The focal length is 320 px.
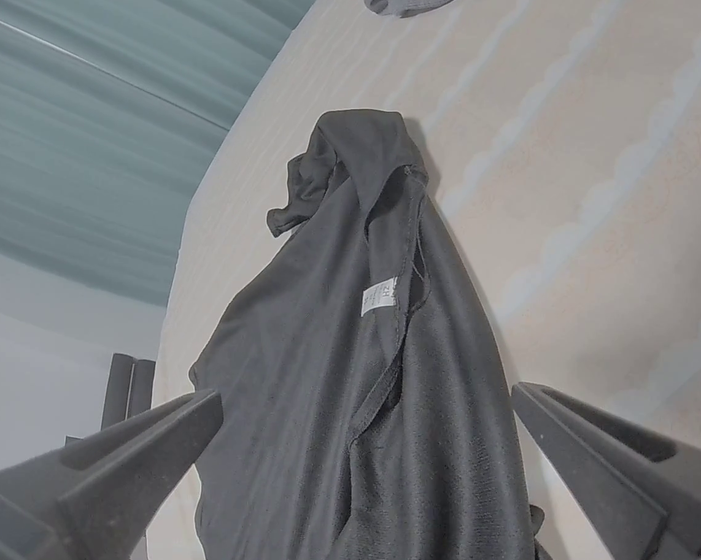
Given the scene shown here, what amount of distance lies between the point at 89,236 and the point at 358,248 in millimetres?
2296

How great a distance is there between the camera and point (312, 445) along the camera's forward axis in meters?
0.235

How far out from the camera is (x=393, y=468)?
0.576 feet

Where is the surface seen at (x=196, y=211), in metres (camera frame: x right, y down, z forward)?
(-0.600, -0.251, 1.139)

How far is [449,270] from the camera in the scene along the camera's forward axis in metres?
0.179

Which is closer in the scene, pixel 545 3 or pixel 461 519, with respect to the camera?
pixel 461 519

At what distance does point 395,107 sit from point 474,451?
286mm

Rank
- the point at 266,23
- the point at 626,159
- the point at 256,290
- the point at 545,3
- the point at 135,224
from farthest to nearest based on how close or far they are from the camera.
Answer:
the point at 135,224 > the point at 266,23 > the point at 256,290 > the point at 545,3 > the point at 626,159

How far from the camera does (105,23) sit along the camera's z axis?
0.904 m

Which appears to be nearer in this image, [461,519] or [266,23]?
[461,519]

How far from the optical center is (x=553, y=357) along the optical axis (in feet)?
0.430

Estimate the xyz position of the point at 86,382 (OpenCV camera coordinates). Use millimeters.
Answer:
(-1927, 813, 1915)

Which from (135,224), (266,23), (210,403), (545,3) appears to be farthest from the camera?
(135,224)

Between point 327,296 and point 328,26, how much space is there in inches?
25.27

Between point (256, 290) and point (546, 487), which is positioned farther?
point (256, 290)

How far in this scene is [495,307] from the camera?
0.528 feet

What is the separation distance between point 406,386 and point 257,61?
5.191ft

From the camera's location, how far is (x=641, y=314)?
0.104m

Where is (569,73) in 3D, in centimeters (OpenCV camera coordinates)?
(13.5, -12.2, 14.3)

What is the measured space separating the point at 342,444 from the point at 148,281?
2478 mm

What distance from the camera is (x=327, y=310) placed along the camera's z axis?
27.0cm

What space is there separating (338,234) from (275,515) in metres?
0.260

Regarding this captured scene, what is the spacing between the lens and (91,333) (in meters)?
1.902
